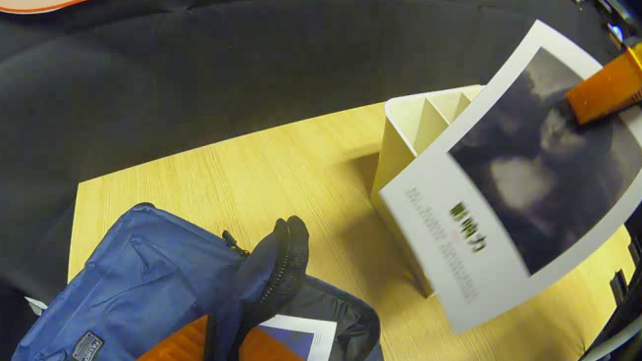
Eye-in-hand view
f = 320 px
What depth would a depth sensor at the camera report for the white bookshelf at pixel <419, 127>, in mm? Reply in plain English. Around 493 millimetres.
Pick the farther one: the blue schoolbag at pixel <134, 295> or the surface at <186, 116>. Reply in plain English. Looks like the surface at <186, 116>.
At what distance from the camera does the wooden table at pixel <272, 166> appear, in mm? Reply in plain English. Roughly 595 millimetres from the viewpoint.
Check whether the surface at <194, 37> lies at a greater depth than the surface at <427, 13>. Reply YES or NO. NO
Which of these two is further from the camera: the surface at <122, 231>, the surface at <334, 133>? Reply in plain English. The farther one is the surface at <334, 133>.
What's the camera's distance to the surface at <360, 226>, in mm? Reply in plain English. Roughly 508 millimetres from the viewpoint.
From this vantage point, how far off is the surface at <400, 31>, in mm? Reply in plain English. The camera is 571 millimetres from the surface at <400, 31>.
